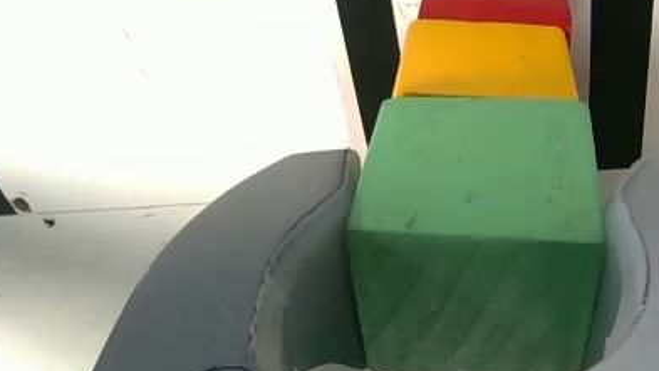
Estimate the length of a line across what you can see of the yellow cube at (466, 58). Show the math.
Actual span ~ 3.9 cm
Edge pixels: (401, 58), (569, 60)
Apparent span = sqrt((569 - 401)**2 + (60 - 58)**2) = 168 px
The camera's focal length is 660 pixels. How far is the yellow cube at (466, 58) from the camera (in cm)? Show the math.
Depth = focal length * actual span / apparent span = 660 * 3.9 / 168 = 15.3 cm
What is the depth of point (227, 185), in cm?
26.8
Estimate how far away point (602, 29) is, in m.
0.205
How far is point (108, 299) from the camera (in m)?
0.327
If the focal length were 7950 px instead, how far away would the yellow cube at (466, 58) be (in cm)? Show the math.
Depth = focal length * actual span / apparent span = 7950 * 3.9 / 168 = 184.6 cm
